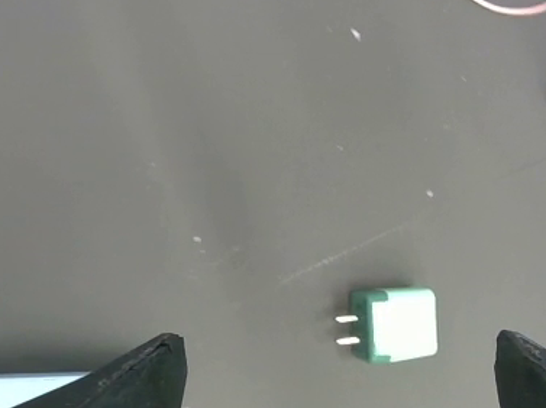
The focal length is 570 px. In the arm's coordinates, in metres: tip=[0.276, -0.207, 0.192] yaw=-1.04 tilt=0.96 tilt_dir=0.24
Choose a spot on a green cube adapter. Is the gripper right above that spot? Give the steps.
Green cube adapter: at (393, 320)
Where the gripper would land: (221, 318)
Error right in the picture ≈ 0.093 m
Error up in the picture ≈ -0.002 m
Picture right, in the arm's axes = (cos(yaw), sin(yaw)) = (cos(-1.04), sin(-1.04)) = (0.506, -0.862)
Picture up, in the arm's axes = (-sin(yaw), cos(yaw)) = (0.862, 0.506)
Move = error right · picture right + error up · picture up = 0.093 · (0.506, -0.862) + (-0.002) · (0.862, 0.506) = (0.045, -0.081) m
Target = tip + move = (0.276, -0.207) + (0.045, -0.081) = (0.321, -0.288) m
Distance to move = √(0.045² + (-0.081)²) = 0.093 m
Lined up (within 0.02 m)? 0.093 ≥ 0.02, so no
